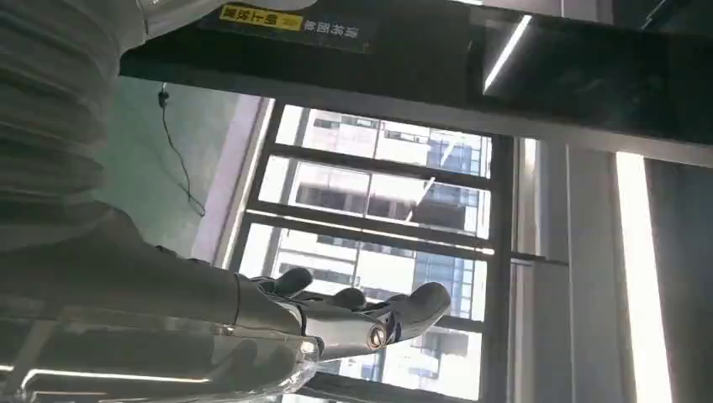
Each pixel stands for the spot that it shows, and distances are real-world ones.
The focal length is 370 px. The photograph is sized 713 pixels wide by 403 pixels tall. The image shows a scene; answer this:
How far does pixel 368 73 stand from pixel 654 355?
1.641 metres

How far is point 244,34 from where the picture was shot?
394 millimetres

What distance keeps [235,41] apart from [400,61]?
0.179m

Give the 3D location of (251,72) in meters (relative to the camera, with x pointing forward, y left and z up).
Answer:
(0.379, 0.110, 0.138)

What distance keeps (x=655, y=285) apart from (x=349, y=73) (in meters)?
1.662

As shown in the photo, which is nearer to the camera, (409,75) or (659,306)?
(409,75)

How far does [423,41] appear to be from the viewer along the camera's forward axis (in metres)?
0.392

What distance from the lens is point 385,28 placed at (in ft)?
1.301

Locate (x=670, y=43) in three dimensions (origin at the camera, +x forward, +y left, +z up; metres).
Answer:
(0.399, -0.347, 0.178)

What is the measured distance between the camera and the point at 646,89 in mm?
380

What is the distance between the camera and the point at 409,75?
378 millimetres

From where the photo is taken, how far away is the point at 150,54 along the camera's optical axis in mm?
389

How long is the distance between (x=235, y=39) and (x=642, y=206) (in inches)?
70.91

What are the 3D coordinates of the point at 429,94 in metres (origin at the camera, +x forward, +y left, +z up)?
(0.372, -0.074, 0.113)

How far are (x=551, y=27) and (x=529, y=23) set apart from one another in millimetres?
26

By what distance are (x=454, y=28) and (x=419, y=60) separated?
0.196 feet

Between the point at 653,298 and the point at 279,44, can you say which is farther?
the point at 653,298

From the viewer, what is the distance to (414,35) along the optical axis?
1.292ft

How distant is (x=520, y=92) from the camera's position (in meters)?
0.376

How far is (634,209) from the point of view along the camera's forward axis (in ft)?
5.125
